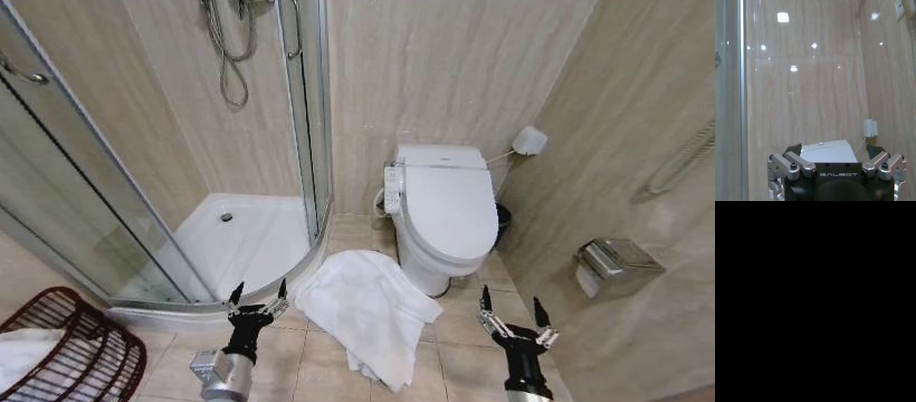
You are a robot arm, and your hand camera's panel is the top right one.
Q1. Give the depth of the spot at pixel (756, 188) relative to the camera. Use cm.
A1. The camera is 111.5 centimetres from the spot at pixel (756, 188).

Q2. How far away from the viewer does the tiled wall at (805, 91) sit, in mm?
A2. I'd estimate 1254 millimetres.

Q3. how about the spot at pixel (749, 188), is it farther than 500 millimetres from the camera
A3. yes

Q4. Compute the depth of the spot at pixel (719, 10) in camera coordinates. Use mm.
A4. Roughly 1293 millimetres.

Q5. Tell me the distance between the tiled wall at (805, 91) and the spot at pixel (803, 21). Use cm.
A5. Straight line: 52.6 centimetres.

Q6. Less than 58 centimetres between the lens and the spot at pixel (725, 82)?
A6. no

